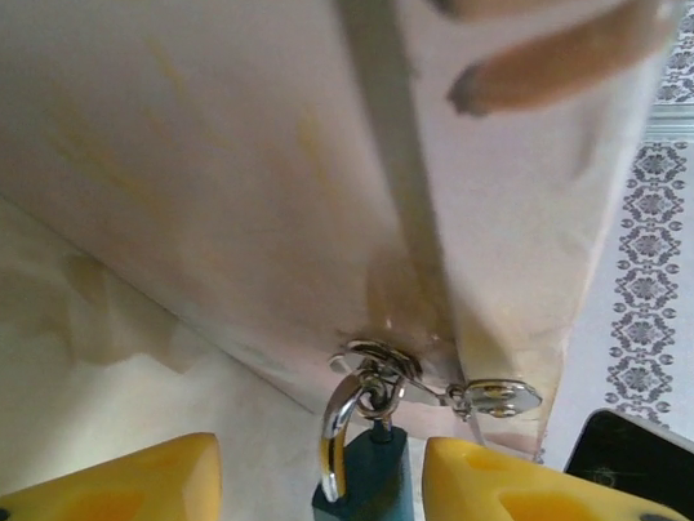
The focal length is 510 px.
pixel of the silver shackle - (333, 442)
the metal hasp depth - 0.089 meters
